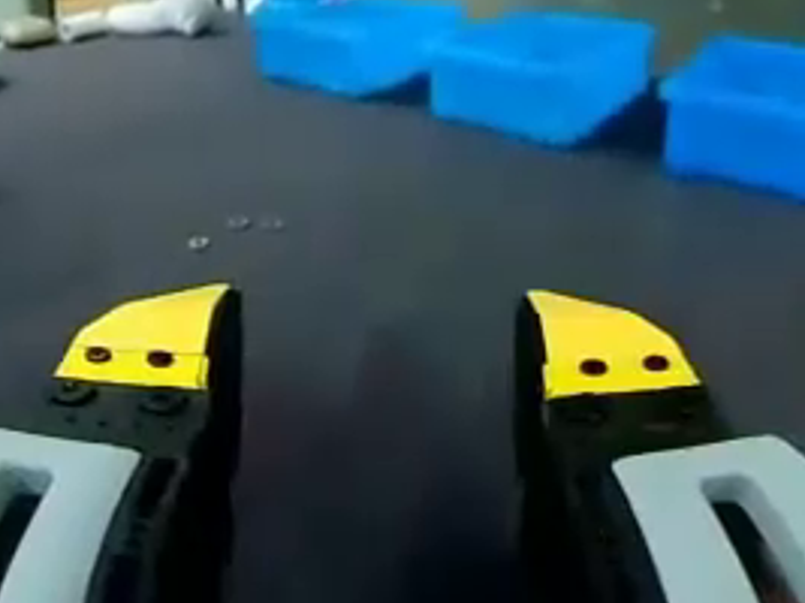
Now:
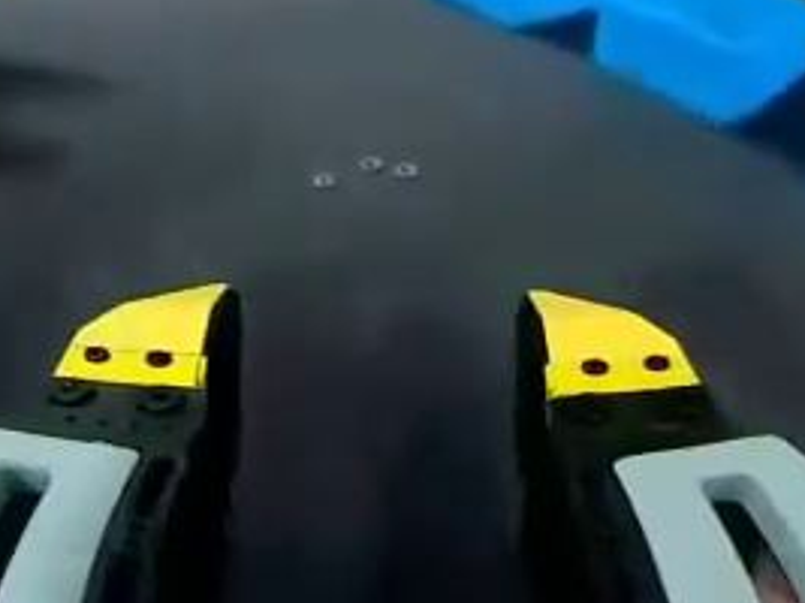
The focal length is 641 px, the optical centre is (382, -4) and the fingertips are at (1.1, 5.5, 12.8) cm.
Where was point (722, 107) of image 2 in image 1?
[562, 129]
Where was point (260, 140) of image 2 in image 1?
[139, 217]
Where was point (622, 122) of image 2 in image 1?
[468, 159]
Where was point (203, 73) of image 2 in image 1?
[74, 171]
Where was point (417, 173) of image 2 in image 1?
[283, 225]
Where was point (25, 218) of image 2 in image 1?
out of view
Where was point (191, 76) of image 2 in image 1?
[64, 175]
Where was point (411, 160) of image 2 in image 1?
[277, 214]
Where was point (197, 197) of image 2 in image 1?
[88, 272]
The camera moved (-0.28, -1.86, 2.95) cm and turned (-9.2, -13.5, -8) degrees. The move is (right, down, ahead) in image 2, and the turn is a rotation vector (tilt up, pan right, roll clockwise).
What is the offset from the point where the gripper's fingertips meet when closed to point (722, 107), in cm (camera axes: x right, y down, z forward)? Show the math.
Match in image 1: (562, 129)
Lens distortion: too large to triangulate
Estimated depth: about 32.2 cm
Right of the camera: about 19.2 cm
Down from the camera: about 6.3 cm
From the fingertips = (right, down, depth) - fingertips = (19.2, 6.3, 32.2) - (1.1, 5.5, 12.8) = (18.1, 0.8, 19.4) cm
Would closing now pinch that exact spot? no
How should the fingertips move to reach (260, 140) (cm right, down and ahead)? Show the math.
Match in image 1: (139, 217)
Lens distortion: too large to triangulate
Estimated depth: about 28.9 cm
Right of the camera: about -5.7 cm
Down from the camera: about 6.7 cm
From the fingertips = (right, down, depth) - fingertips = (-5.7, 6.7, 28.9) - (1.1, 5.5, 12.8) = (-6.8, 1.2, 16.1) cm
Would closing now pinch that exact spot? no
